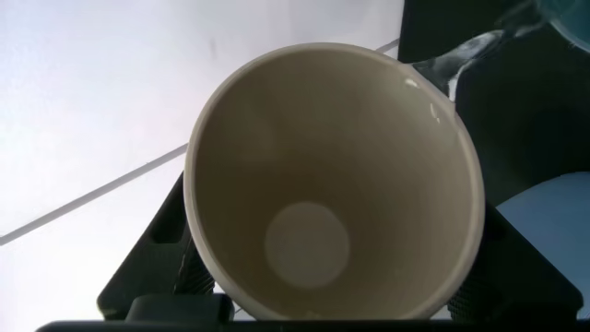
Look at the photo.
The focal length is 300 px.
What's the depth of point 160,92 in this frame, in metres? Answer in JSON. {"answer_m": 0.261}
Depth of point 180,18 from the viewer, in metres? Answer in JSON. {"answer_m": 0.234}
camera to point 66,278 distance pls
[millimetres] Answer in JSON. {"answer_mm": 324}
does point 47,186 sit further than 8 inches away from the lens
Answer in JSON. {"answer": true}
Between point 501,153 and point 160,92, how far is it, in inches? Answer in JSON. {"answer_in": 11.8}
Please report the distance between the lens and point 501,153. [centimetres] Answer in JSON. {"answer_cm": 25.2}
